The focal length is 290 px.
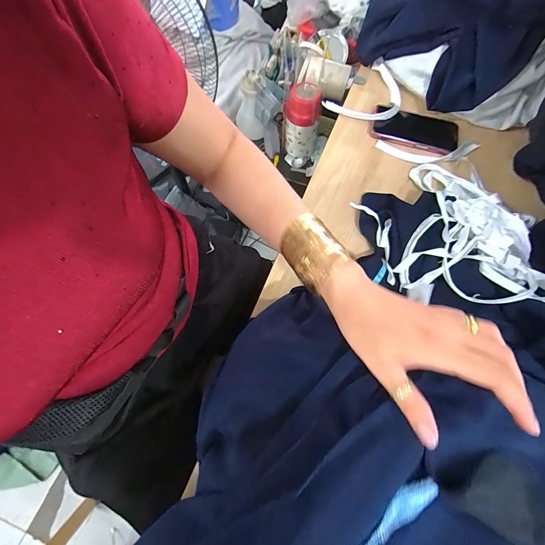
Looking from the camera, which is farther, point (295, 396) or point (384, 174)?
point (384, 174)

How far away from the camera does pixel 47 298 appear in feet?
0.566

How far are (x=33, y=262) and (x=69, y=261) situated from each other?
0.66 inches

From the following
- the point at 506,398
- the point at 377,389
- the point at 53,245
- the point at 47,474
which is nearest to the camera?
the point at 53,245

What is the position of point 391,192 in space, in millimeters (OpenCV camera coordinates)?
(203, -137, 497)

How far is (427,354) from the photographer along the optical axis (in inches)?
8.02

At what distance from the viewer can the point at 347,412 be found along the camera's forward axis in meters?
0.271

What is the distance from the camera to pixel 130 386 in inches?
13.62

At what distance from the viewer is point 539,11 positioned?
1.487ft

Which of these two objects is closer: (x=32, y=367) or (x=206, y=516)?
(x=32, y=367)

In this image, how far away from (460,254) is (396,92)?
0.358 meters

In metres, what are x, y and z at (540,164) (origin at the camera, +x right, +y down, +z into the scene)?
(0.433, -0.175, 0.469)

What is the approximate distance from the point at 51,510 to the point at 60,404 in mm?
1023

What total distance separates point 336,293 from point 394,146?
434 millimetres

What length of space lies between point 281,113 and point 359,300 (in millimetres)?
716

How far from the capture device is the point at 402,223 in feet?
1.505

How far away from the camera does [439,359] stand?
0.662 ft

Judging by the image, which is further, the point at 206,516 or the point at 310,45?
the point at 310,45

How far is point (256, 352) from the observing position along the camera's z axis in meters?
0.352

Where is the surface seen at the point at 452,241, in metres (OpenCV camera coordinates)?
(0.272, -0.046, 0.438)

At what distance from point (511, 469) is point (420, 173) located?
44.6 cm

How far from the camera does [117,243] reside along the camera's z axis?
0.627ft

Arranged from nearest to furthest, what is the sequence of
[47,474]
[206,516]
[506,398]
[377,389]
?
[506,398] < [377,389] < [206,516] < [47,474]
